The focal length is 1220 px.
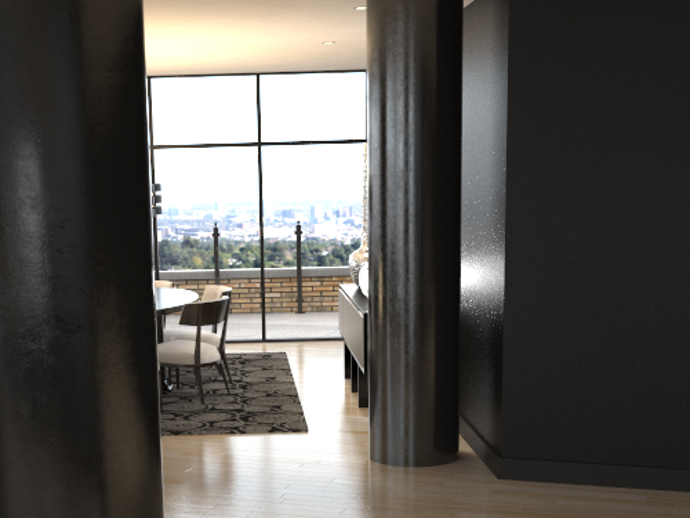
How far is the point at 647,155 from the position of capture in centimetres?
661

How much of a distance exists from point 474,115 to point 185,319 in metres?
2.77

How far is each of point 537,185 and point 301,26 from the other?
107 inches

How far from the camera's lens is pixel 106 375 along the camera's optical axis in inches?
145

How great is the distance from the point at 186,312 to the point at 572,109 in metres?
3.61

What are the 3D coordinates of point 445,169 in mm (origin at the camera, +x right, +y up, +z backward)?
(564, 501, -7179)

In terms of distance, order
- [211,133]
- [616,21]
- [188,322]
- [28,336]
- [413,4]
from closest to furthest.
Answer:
1. [28,336]
2. [616,21]
3. [413,4]
4. [188,322]
5. [211,133]

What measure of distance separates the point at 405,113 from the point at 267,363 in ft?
15.1

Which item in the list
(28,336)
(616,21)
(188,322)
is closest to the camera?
(28,336)

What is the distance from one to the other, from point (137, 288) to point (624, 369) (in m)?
3.68

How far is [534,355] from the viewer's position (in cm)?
686

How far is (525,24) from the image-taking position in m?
6.76

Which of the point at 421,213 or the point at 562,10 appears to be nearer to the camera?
the point at 562,10

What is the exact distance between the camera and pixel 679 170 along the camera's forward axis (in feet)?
21.6

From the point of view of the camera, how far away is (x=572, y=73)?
6706mm

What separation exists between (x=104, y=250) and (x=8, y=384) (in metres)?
0.49

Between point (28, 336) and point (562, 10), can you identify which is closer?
point (28, 336)

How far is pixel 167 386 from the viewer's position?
9.81 m

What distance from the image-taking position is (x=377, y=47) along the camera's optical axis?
7.19 meters

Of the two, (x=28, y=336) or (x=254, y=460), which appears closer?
(x=28, y=336)

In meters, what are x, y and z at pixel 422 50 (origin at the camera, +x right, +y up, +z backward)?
(0.42, 1.15, -7.08)

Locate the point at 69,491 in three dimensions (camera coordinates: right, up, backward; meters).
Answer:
(-0.84, -0.70, -3.61)

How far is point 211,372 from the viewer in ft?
35.4
